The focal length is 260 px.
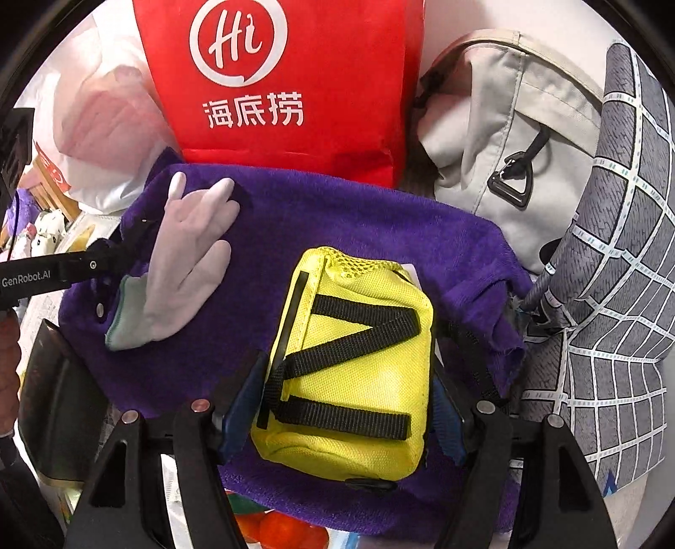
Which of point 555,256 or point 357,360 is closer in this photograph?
point 357,360

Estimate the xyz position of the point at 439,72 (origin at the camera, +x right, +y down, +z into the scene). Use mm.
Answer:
(81, -179, 152)

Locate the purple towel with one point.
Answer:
[379, 228]

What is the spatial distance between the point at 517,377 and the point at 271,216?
0.719 ft

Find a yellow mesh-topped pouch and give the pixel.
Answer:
[349,362]

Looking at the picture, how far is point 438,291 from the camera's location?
0.166 meters

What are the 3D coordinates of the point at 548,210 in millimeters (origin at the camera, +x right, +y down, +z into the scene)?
(143, -53, 133)

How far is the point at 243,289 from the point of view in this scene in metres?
0.177

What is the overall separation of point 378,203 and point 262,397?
0.151 metres

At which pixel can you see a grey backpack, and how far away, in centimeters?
(498, 126), 12.9 centimeters

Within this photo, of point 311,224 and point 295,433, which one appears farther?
point 311,224

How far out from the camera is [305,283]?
0.402 feet

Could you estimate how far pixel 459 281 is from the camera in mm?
159

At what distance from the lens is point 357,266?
0.122m

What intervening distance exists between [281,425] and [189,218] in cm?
16.2

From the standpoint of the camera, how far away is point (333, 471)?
0.269ft

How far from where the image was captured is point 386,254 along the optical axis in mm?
188

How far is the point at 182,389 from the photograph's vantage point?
0.449 feet

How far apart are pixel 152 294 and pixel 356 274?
140 millimetres
